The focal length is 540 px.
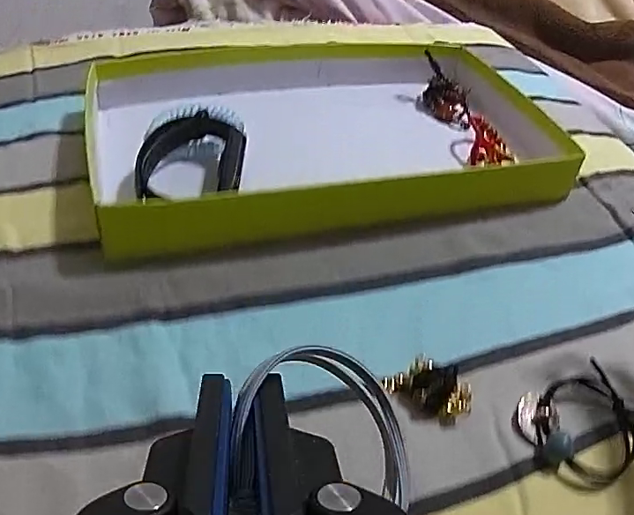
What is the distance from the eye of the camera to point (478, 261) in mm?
269

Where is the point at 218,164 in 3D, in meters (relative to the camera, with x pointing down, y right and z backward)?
(-0.051, -0.054, -0.291)

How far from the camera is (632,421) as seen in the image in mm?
207

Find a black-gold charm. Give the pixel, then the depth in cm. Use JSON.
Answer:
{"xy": [428, 387], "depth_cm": 20.3}

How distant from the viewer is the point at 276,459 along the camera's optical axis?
8.7cm

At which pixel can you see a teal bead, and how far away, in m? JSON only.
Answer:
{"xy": [557, 447], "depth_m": 0.188}

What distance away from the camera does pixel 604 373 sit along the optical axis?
22.4cm

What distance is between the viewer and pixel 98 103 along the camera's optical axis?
1.045 ft

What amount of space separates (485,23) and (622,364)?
57.5 cm

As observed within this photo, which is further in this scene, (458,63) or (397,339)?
(458,63)

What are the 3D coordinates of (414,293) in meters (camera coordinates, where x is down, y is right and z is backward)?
(0.016, 0.045, -0.248)

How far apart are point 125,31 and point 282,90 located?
0.544 feet

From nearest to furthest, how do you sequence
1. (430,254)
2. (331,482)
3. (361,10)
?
(331,482) < (430,254) < (361,10)

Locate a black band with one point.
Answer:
(190, 162)

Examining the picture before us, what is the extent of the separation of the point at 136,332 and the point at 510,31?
0.665m

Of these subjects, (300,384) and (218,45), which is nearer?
(300,384)

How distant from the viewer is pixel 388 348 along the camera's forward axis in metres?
0.223

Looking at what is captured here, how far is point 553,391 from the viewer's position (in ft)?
0.693

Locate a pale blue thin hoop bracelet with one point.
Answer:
(367, 409)

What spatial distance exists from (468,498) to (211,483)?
13.5 centimetres

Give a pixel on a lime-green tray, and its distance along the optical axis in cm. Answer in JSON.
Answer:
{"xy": [340, 211], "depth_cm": 25.6}

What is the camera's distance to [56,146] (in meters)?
0.291
